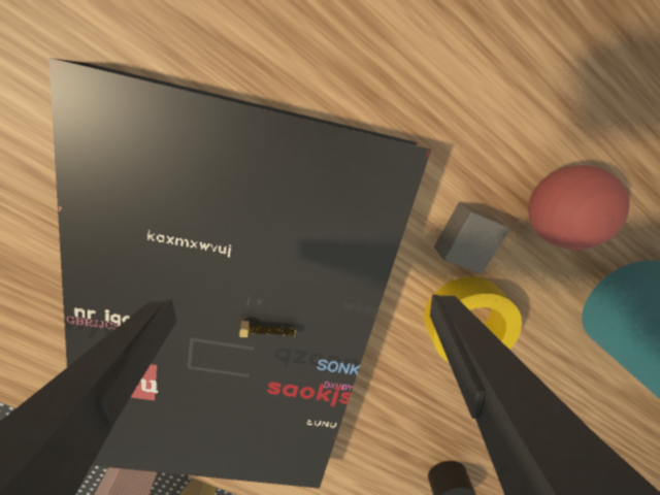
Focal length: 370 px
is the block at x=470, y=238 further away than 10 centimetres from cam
Yes.
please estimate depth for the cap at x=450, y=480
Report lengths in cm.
Maybe 25.8 centimetres.
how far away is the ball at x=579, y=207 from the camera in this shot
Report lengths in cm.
About 15.7 centimetres from the camera.
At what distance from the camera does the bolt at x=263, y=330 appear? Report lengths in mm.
That's 183 millimetres.
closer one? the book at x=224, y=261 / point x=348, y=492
Should be the book at x=224, y=261.
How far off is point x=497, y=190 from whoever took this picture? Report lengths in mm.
Point x=497, y=190 sits about 190 millimetres away.
